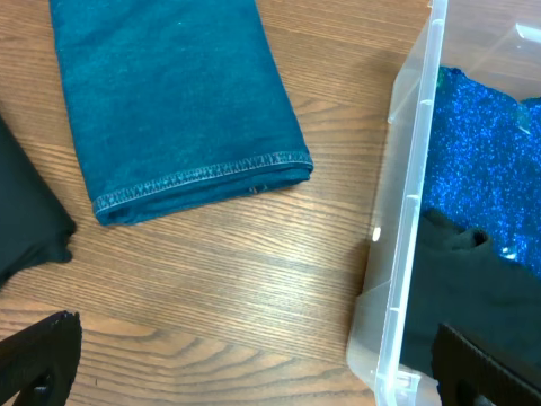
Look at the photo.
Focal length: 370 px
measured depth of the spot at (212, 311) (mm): 356
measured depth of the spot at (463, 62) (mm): 401
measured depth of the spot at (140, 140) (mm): 337
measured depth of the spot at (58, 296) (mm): 345
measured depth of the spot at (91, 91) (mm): 353
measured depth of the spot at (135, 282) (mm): 356
